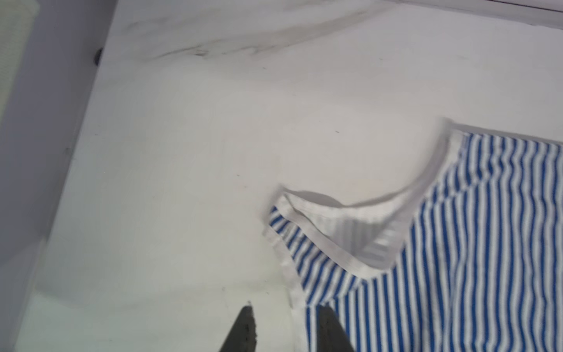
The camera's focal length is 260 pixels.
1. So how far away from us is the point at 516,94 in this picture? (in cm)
24 centimeters
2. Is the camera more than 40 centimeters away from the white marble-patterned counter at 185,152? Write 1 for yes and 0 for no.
0
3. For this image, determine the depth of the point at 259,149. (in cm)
27 centimeters
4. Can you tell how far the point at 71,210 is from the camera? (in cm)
30 centimeters
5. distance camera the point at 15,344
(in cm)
29 centimeters
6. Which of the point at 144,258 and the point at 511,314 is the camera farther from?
The point at 144,258
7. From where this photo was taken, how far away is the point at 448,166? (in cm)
24 centimeters
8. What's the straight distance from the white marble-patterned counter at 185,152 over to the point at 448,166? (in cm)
27 centimeters
